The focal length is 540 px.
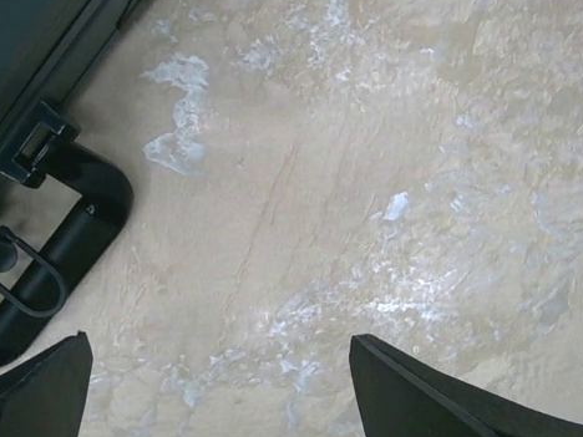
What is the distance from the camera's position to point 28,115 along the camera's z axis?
21.0cm

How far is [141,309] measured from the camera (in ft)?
0.926

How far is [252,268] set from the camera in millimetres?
281

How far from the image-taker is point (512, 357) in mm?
299

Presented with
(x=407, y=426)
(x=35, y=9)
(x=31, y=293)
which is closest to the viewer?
(x=407, y=426)

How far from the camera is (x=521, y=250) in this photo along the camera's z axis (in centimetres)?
28.7

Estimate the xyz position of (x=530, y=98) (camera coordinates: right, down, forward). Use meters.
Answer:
(0.114, -0.058, 0.273)

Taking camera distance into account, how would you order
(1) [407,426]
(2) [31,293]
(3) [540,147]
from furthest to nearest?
(3) [540,147] > (2) [31,293] > (1) [407,426]

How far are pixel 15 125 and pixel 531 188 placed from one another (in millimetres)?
242

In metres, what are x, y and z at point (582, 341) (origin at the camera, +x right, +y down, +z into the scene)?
(0.149, 0.064, 0.299)

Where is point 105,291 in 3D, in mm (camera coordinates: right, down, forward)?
(-99, 39, 279)

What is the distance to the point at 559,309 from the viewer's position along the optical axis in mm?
295

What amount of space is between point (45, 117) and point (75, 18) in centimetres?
4.7

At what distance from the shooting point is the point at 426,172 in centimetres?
27.7

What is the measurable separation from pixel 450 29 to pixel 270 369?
0.193 meters

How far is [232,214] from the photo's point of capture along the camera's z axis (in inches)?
10.84

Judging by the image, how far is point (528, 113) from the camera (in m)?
0.274

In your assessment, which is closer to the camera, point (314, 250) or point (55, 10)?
point (55, 10)

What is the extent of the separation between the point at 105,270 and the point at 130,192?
1.94 inches

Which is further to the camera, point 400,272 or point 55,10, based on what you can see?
point 400,272

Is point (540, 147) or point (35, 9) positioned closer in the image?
point (35, 9)

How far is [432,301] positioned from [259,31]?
0.533 feet

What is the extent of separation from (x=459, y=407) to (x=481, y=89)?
0.213 meters
